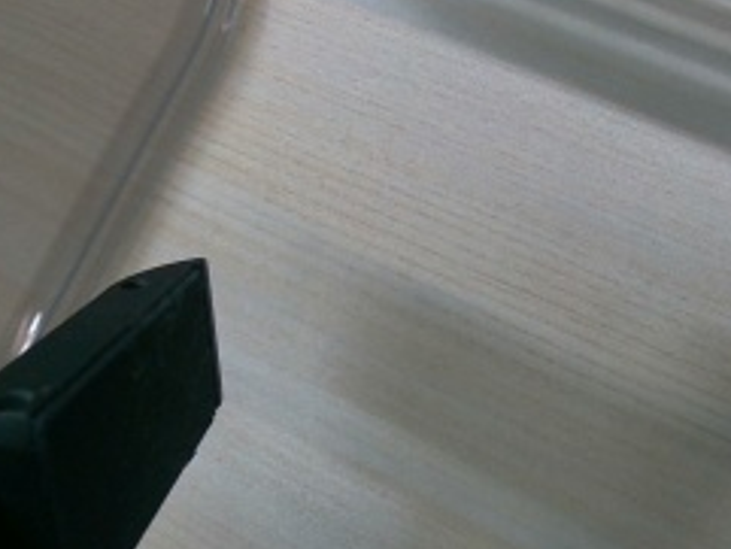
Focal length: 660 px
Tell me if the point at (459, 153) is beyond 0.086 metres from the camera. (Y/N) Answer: Y
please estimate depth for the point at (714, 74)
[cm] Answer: 11.4 centimetres.
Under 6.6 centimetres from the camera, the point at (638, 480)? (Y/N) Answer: N
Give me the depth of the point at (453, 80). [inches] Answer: Its depth is about 5.0 inches.
